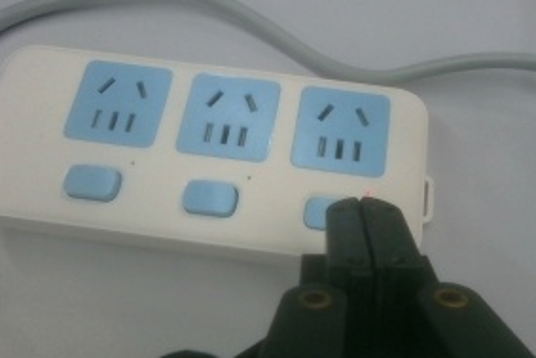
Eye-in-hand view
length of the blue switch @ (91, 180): 0.8 inches.
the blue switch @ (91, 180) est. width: 0.5 inches.
